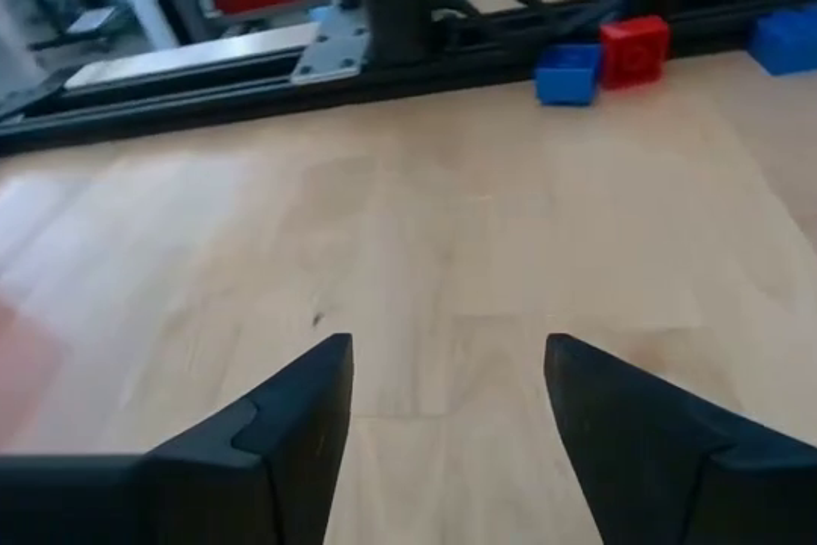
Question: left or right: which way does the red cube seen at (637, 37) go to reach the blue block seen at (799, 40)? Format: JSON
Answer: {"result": "right"}

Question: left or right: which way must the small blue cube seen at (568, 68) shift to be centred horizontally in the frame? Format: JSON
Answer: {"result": "left"}

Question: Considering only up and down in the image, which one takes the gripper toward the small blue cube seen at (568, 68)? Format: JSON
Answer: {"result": "up"}

